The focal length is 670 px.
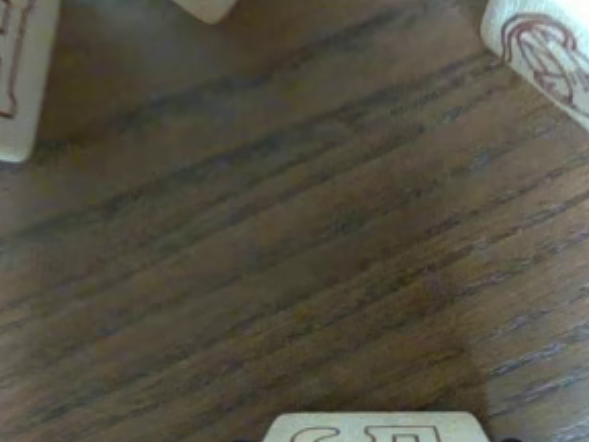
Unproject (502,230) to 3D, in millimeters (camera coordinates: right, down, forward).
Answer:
(31, 1, 97)

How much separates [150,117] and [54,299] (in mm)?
33

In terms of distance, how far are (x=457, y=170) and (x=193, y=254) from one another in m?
0.043

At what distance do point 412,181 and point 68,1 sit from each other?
2.40 inches

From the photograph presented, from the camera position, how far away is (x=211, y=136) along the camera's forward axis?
0.105m

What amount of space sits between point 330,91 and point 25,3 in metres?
0.045

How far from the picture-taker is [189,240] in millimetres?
106

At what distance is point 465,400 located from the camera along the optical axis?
0.098 meters

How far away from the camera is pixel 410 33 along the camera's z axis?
100mm

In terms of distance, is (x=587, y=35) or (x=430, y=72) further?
(x=430, y=72)

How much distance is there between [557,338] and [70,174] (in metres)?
0.080

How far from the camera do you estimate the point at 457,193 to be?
0.099 m

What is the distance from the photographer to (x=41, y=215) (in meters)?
0.110

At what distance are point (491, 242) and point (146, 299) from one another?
5.4 centimetres

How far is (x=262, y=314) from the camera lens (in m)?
0.103

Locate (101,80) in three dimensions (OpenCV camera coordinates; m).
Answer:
(-0.030, -0.022, 0.108)

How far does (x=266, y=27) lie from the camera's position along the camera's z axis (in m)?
0.104

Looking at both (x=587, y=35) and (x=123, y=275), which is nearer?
(x=587, y=35)

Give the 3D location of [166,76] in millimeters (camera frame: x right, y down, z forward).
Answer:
(-20, -22, 107)

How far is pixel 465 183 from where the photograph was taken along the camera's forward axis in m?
0.099

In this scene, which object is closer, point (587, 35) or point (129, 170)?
point (587, 35)
